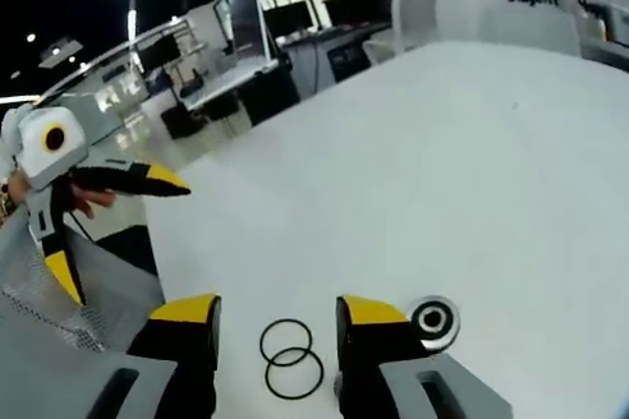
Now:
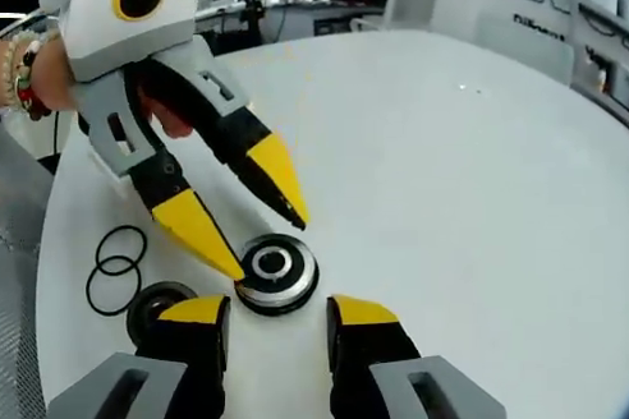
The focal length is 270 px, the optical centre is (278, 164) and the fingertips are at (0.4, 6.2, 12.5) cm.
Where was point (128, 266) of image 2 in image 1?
[302, 354]
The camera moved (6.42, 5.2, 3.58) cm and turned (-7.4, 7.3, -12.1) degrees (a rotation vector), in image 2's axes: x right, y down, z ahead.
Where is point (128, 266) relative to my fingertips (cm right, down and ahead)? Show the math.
In image 1: (302, 354)
Lens distortion: too large to triangulate
Depth by eye ≈ 14.6 cm
Right of the camera ≈ -9.6 cm
Down from the camera ≈ 6.5 cm
From the fingertips = (right, down, depth) − fingertips = (-9.6, 6.5, 14.6) − (0.4, 6.2, 12.5) = (-10.0, 0.3, 2.1) cm
Would the fingertips close on that exact spot? no
